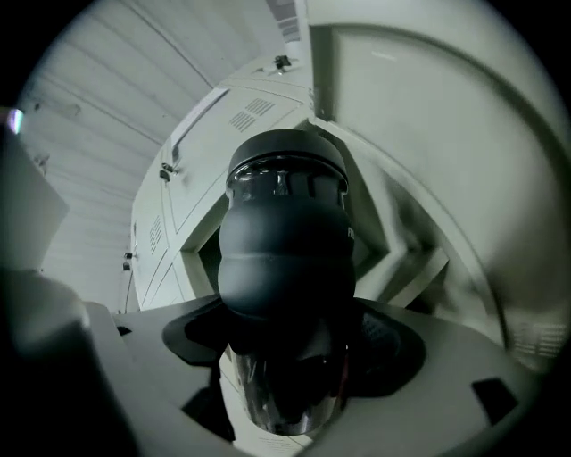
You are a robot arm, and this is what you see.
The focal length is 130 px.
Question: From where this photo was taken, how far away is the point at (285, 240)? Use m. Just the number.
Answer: 0.068

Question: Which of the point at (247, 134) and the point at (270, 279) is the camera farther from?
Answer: point at (247, 134)

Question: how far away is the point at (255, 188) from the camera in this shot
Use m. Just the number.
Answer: 0.080

